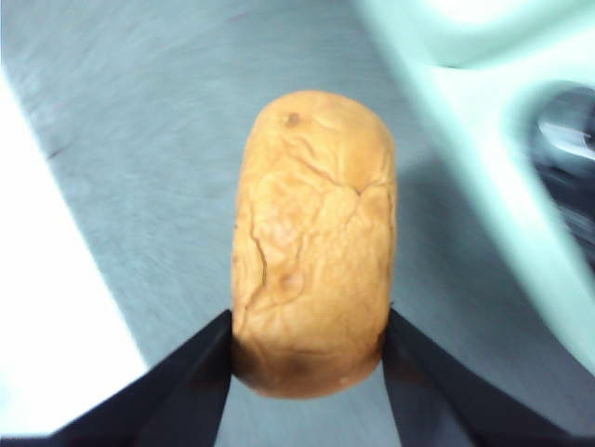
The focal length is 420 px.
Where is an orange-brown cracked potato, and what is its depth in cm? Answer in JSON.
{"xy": [314, 237], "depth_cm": 10.1}
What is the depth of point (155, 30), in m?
0.265
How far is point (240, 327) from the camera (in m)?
0.103
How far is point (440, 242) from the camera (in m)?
0.239
